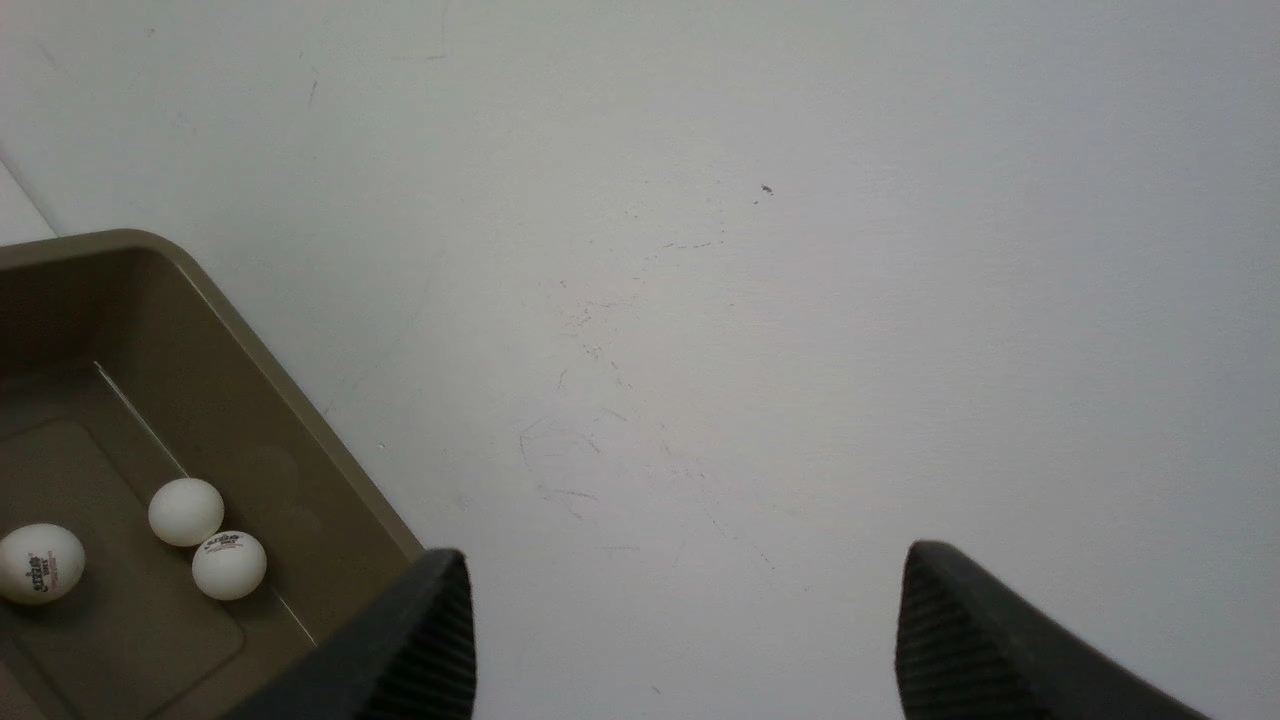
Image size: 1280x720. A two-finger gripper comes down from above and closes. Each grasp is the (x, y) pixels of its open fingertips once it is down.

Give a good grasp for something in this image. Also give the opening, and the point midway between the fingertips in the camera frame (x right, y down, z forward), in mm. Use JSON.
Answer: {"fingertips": [[153, 488], [243, 609]], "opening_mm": 90, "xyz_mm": [-274, 103, 542]}

